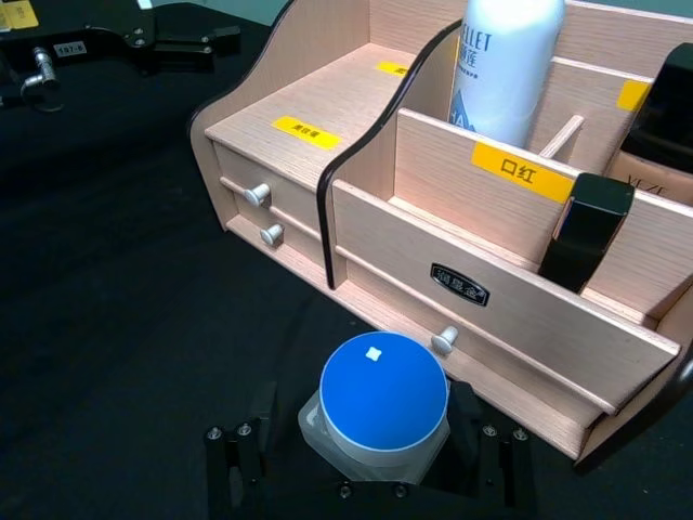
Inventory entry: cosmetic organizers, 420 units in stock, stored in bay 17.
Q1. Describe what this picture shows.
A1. A gripper is at a jar on a black surface, in front of a cosmetics organizer with drawers, yellow labels and a few bottles and containers.

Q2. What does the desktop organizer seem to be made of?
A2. Light-coloured wood

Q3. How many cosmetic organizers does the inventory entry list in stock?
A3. 420 units

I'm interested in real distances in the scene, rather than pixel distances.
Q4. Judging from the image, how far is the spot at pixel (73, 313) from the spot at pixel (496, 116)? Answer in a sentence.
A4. The spot at pixel (73, 313) and the spot at pixel (496, 116) sit about 28.7 centimetres from each other.

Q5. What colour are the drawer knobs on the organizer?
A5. The drawer knobs are silver.

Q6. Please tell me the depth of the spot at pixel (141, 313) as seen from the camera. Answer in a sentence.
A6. The spot at pixel (141, 313) appears at a camera distance of 27.9 centimetres.

